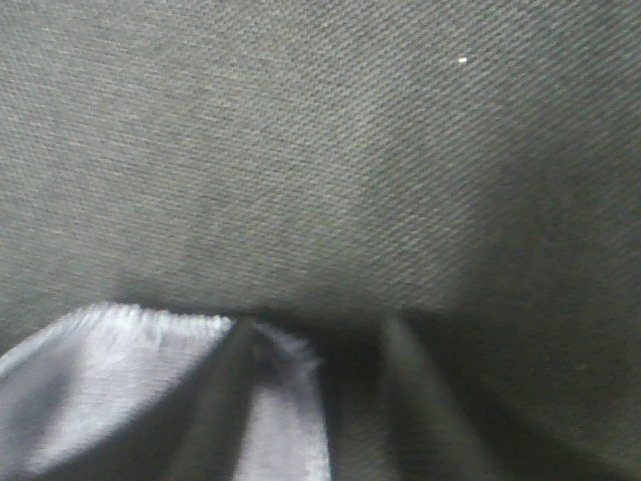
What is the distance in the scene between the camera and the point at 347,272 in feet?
0.386

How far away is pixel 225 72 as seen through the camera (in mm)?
124

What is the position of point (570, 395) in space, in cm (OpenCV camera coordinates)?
(5.5, 3.8, 11.1)

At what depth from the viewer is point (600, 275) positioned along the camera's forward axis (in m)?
0.110

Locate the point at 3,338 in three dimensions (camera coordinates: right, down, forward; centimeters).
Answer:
(-8.0, 2.9, 12.8)

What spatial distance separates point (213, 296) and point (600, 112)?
0.097m

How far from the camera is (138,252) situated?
125 mm

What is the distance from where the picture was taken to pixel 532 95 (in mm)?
112

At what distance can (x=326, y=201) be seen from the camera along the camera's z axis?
4.70 inches

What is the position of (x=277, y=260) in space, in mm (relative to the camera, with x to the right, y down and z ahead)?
(-10, 9, 120)

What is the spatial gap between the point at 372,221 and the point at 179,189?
4.8 centimetres

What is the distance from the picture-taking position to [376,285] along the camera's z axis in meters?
0.117

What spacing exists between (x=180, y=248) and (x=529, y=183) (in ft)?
0.272

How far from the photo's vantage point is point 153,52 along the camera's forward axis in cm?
12.6

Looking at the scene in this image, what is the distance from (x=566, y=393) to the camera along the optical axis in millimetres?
111

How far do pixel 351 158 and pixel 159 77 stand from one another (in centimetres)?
5.2

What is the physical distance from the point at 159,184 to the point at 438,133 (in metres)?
0.068

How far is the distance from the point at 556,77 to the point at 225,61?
0.252ft
